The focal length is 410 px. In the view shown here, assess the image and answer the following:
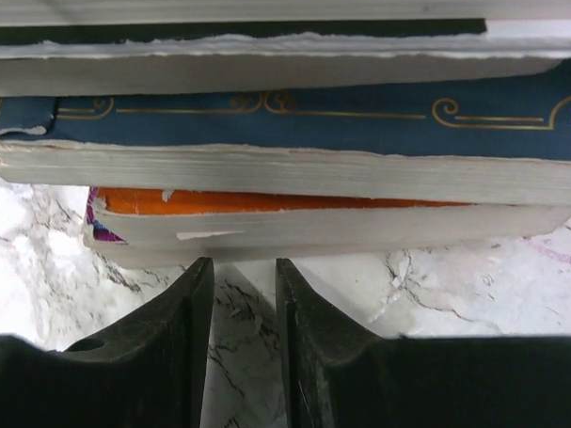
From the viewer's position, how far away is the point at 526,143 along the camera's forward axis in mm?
76

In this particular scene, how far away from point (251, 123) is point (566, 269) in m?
0.123

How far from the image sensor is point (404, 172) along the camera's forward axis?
0.265 feet

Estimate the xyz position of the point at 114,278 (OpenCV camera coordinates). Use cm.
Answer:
(-7.0, 2.6, 16.1)

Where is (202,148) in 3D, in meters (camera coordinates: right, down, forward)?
(-0.017, -0.013, 0.080)

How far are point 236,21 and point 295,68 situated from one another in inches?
0.87

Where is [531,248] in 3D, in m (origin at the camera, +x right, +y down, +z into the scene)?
(0.085, 0.012, 0.145)

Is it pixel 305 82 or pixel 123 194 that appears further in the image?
pixel 123 194

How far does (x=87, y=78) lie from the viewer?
0.246 feet

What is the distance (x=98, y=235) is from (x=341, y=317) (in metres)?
0.089

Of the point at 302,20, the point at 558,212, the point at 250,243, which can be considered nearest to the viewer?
the point at 302,20

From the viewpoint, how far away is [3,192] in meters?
0.186

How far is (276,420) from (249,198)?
0.253 feet

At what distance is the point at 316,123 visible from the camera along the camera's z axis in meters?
0.080

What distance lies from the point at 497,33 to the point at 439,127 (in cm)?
2.5

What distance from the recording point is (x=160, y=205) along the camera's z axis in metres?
0.112

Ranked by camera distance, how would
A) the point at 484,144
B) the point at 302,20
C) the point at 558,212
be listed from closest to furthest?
the point at 302,20 → the point at 484,144 → the point at 558,212

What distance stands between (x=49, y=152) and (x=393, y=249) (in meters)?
0.111

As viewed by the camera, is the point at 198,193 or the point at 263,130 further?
the point at 198,193

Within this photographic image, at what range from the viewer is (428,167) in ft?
0.258

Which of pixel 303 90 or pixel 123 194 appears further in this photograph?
pixel 123 194

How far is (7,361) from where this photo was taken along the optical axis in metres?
0.031

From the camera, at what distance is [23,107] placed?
8.4 cm
